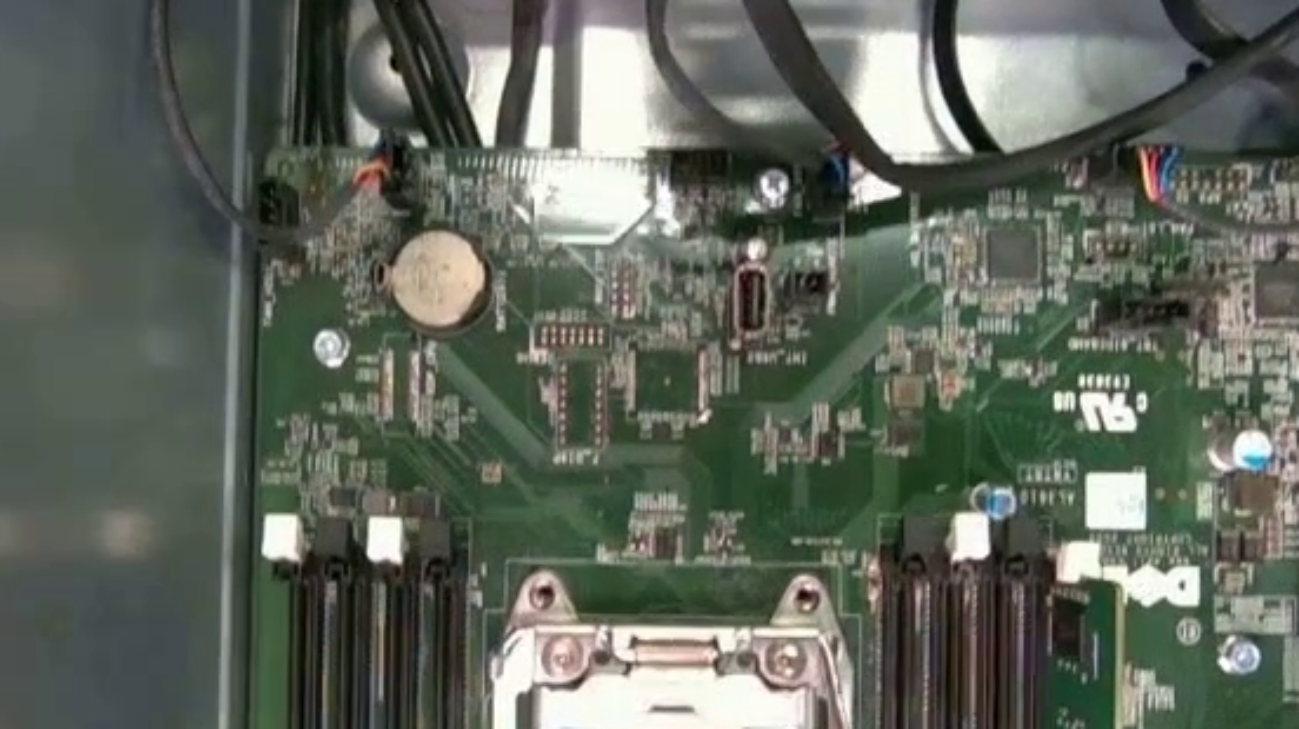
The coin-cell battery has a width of 2.2 cm.
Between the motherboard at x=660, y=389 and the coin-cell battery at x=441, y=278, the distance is 5.2 cm.
